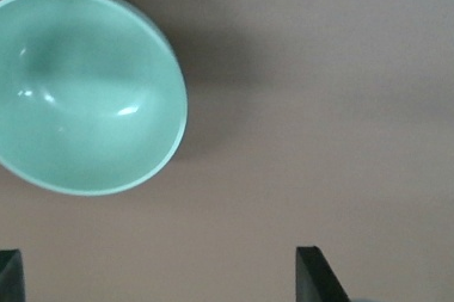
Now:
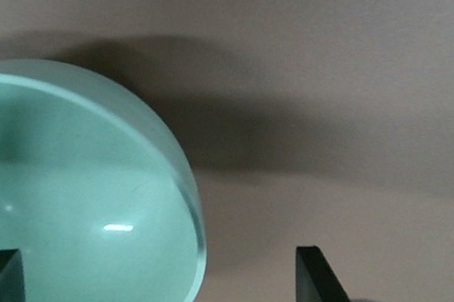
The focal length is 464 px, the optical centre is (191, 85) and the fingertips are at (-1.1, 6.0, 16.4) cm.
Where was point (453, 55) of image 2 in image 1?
[345, 0]
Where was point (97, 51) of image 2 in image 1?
out of view
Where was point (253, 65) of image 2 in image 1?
[220, 3]
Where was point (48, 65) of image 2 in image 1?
out of view
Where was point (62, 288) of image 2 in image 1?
[88, 152]
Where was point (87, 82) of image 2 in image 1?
out of view
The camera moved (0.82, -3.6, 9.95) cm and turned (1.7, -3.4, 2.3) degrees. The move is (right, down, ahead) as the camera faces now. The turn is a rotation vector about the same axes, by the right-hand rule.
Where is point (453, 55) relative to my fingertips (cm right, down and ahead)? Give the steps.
In image 1: (345, 0)
Lens distortion: small
With the camera's turn undone = (345, 0) rotated by (-1.7, 3.4, -2.3) degrees = (372, 6)
Disparity in x = 372 - 453 = -81 px
Pixels from centre = 372 - 191 = 181 px
Depth = (focal length * move right - pixels from centre * move ahead) / disparity = (464 * 0.82 - 181 * 9.95) / (-81) = (380.48 - 1800.95) / (-81) = -1420.47 / (-81) = 17.5 cm
Right of the camera = (x - centre x) * depth / focal length = (453 - 191) * 17.5 / 464 = 9.9 cm
Down from the camera = (y - centre y) * depth / focal length = (55 - 85) * 17.5 / 464 = -1.1 cm
From the fingertips = (right, down, depth) - fingertips = (9.9, -1.1, 17.5) - (-1.1, 6.0, 16.4) = (11.0, -7.1, 1.1) cm
Between the fingers? no
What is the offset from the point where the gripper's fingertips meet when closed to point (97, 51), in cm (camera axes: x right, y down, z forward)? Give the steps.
In image 1: out of view, so can't triangulate
Estimated depth ≈ 19.9 cm
Right of the camera = (x - centre x) * depth / focal length = (97 - 191) * 19.9 / 464 = -4.0 cm
Down from the camera = (y - centre y) * depth / focal length = (51 - 85) * 19.9 / 464 = -1.5 cm
From the fingertips = (right, down, depth) - fingertips = (-4.0, -1.5, 19.9) - (-1.1, 6.0, 16.4) = (-2.9, -7.5, 3.5) cm
Between the fingers? no
